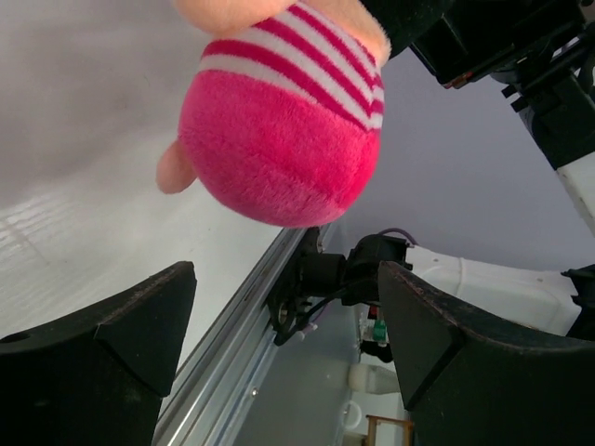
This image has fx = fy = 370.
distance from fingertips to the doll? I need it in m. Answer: That's about 0.058 m.
